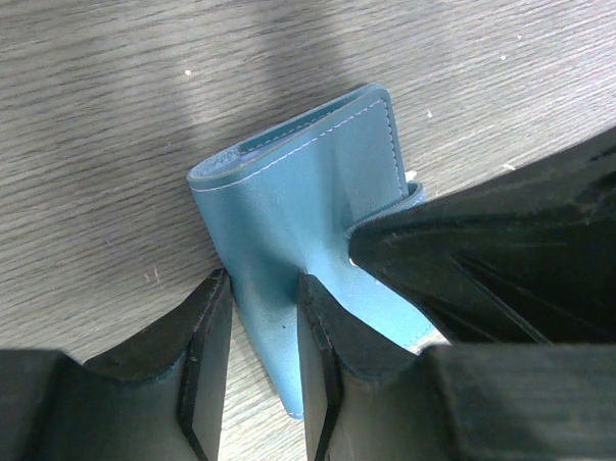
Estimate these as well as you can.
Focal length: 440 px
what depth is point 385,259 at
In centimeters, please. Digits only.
13.5

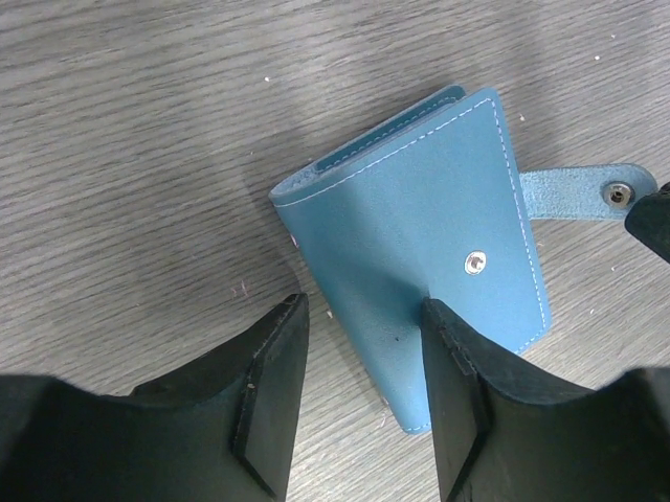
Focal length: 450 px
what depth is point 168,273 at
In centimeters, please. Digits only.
13.4

